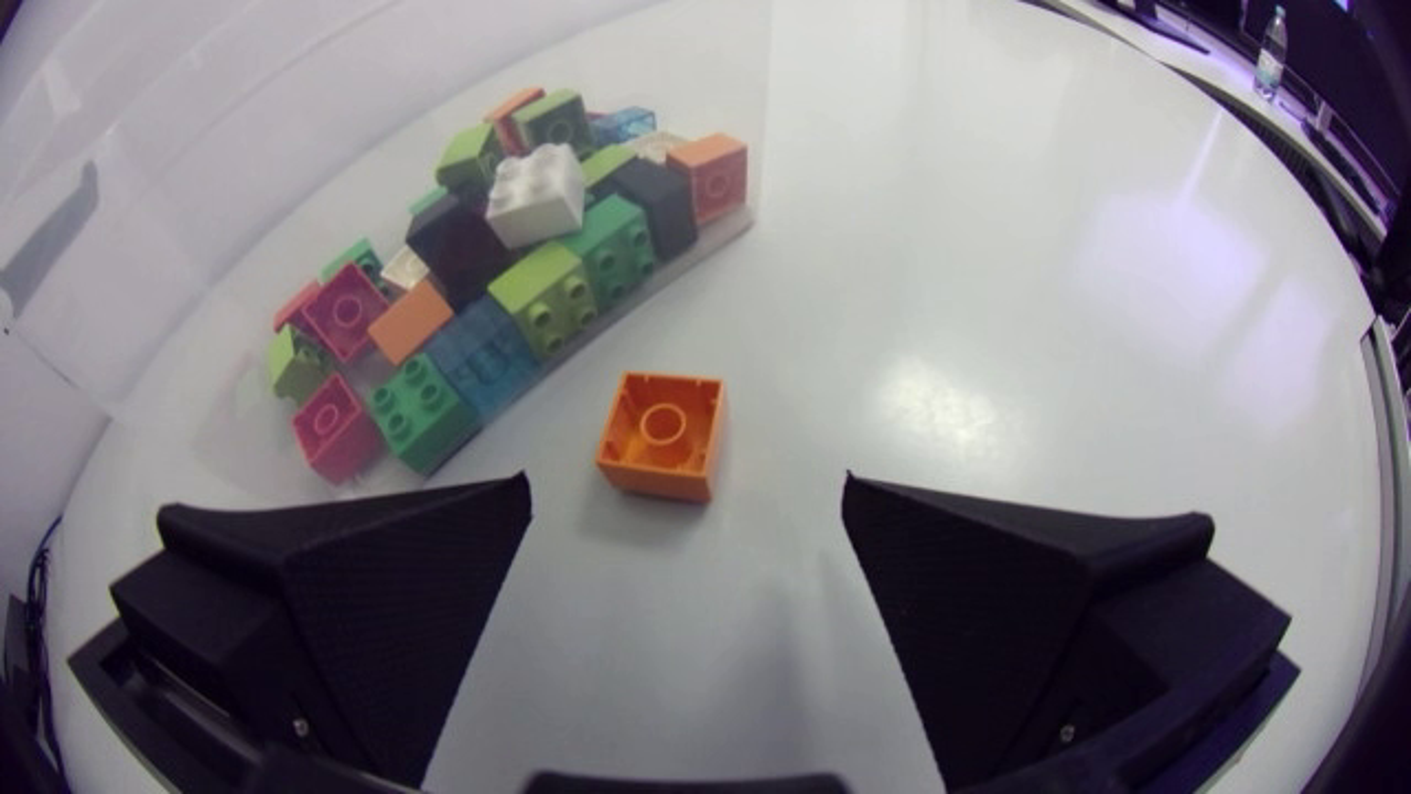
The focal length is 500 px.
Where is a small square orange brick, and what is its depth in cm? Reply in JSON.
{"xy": [660, 433], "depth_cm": 14.7}
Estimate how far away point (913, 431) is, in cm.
14.9
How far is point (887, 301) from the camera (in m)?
0.183
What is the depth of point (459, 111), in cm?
9.9
